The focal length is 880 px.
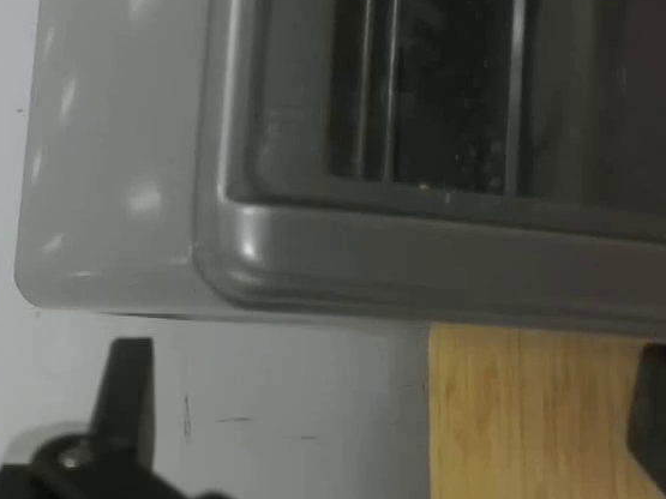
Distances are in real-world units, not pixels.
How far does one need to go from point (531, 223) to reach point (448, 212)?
0.020 metres

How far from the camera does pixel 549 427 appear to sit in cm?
40.9

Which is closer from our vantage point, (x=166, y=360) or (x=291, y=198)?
(x=291, y=198)

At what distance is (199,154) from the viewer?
19.5cm

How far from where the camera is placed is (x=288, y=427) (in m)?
0.709

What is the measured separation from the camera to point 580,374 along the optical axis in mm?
398

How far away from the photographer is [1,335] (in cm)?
61.9

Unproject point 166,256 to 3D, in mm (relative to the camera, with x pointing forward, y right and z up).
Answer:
(208, -40, -2)

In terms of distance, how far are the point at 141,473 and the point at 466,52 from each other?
5.80 inches

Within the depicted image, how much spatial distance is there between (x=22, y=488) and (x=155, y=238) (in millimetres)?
112

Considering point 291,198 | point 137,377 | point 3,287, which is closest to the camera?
point 137,377

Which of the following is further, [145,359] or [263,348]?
[263,348]

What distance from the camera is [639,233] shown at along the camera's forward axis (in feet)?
0.717

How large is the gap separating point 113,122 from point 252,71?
0.080 metres

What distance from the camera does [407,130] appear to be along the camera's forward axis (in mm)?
210

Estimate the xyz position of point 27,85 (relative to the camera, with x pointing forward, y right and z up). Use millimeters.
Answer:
(638, -228, 122)

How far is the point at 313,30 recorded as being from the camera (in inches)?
7.85

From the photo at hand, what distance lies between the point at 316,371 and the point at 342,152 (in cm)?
53.5

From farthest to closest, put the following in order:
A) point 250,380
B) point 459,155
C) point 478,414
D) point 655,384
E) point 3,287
point 250,380 > point 3,287 > point 478,414 > point 459,155 > point 655,384

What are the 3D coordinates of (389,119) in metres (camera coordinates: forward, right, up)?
(0.207, 0.013, 0.030)

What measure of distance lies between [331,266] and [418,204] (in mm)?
26

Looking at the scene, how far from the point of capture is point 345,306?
0.197m

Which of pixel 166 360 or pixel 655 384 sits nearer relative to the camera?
pixel 655 384
